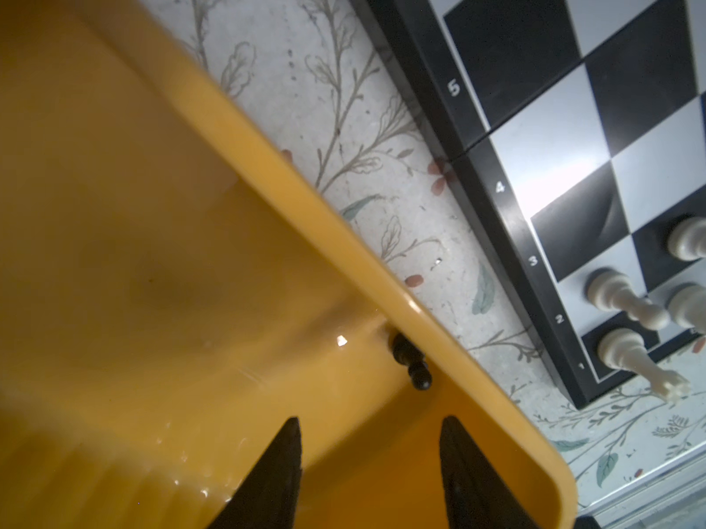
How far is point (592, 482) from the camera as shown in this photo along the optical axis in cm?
19.9

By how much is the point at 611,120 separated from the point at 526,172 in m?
0.030

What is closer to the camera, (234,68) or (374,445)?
(234,68)

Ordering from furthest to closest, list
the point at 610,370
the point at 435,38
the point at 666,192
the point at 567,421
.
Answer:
the point at 567,421 → the point at 610,370 → the point at 666,192 → the point at 435,38

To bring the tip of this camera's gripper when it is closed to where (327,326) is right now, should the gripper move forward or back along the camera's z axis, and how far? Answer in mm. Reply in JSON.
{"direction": "forward", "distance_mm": 32}

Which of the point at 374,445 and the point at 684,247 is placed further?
the point at 374,445

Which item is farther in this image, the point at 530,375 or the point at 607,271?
the point at 530,375

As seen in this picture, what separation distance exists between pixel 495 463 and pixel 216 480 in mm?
135

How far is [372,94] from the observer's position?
0.322 feet

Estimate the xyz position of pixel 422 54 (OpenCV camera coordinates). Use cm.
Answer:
(1.9, -5.4, 8.1)

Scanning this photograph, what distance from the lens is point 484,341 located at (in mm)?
141

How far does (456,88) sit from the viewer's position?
3.36 inches

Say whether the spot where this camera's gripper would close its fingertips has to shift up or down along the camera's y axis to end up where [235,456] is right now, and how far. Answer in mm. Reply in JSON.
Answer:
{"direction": "down", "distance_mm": 37}

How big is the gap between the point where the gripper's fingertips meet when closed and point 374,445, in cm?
7.3

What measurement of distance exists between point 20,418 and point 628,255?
0.248 m

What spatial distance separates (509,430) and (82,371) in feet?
0.506

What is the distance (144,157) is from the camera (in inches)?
3.81

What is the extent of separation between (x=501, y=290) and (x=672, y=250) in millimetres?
64

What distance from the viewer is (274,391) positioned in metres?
0.136

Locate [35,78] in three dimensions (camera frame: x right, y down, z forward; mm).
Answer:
(-87, -48, 87)

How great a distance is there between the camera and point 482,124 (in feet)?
0.294

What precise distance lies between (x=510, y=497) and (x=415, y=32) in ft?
0.356

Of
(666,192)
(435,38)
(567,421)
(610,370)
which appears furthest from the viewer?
(567,421)

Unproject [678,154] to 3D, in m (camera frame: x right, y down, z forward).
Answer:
(0.115, -0.036, 0.097)

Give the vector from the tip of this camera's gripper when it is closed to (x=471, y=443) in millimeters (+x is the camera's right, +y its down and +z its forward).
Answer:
(27, -6, -16)

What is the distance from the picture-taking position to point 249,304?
11.9 cm

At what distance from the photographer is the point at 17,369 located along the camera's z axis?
12.1 centimetres
